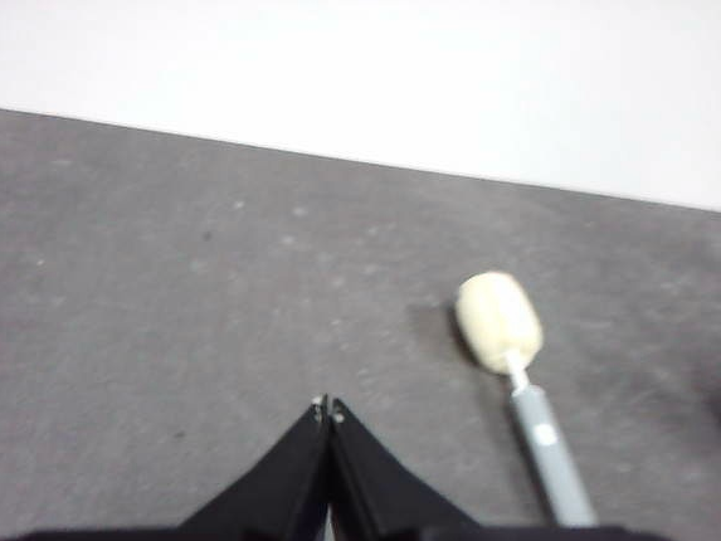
Question: Could you work out how far sideways the hand needs to shift to line up with the grey-blue handle at (565, 491)?
Answer: 13.3 cm to the right.

Question: Homework: in the wrist camera image, how far above or below the gripper axis is the grey-blue handle at (565, 491)?
Answer: 14.0 cm down.

Question: Compute the distance along the gripper's forward axis from the finger tips to the grey-blue handle at (565, 491).
Answer: ~14.9 cm.

